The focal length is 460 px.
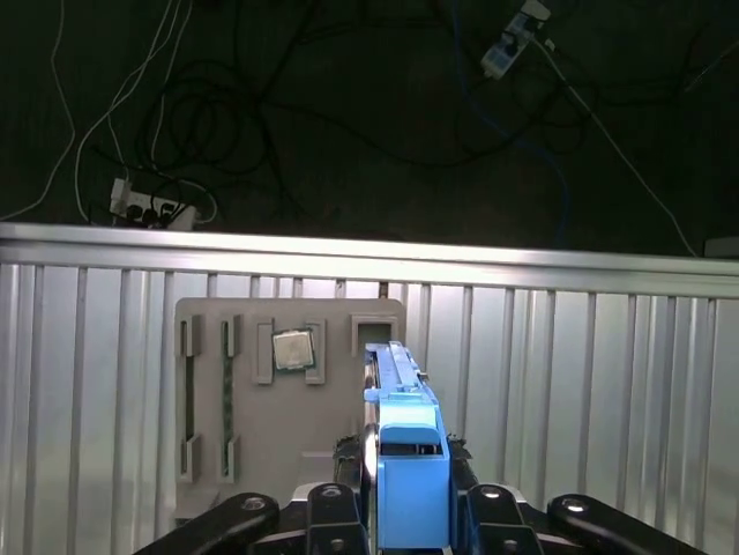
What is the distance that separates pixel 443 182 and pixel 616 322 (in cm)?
85.5

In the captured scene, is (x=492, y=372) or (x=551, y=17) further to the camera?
(x=551, y=17)

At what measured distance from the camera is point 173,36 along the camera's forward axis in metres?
1.22

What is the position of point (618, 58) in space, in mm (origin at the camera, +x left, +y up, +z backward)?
(-673, 606, -1220)

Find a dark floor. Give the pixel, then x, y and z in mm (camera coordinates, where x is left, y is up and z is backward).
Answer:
[348,152], at (57, 349, -1218)

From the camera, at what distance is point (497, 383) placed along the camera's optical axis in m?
0.43

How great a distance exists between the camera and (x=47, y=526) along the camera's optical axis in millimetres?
417

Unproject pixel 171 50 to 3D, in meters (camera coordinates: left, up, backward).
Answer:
(0.532, 0.625, -1.215)

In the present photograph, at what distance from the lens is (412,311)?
1.390 feet

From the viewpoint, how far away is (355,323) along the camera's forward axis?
1.285 ft

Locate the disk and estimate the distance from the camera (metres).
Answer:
[397, 382], 0.176 metres

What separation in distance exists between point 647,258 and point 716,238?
1068 millimetres

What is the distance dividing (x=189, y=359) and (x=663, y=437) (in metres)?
0.45

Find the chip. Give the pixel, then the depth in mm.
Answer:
(292, 350), 400 mm

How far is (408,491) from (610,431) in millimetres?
381

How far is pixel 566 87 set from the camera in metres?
1.22

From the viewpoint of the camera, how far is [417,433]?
0.442 feet

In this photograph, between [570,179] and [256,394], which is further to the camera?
[570,179]

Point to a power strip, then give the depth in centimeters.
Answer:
(151, 206), 121.3 centimeters

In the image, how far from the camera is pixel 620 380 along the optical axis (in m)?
0.43
